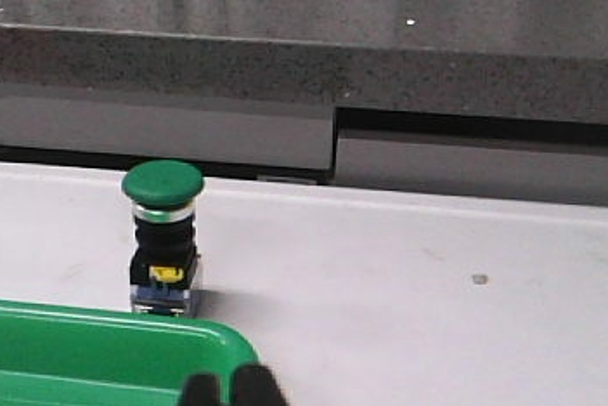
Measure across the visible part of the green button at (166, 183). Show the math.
Actual span ~ 3.8 cm
Opposite edges: (122, 183), (203, 183)
Apparent span = 203 - 122 = 81 px
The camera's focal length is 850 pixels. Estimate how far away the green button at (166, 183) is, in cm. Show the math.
Distance from the camera = focal length * actual span / apparent span = 850 * 3.8 / 81 = 39.9 cm
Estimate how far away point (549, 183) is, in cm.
53.0
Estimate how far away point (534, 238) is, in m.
0.495
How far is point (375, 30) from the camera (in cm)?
52.4
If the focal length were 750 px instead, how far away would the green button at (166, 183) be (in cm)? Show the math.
Distance from the camera = focal length * actual span / apparent span = 750 * 3.8 / 81 = 35.2 cm
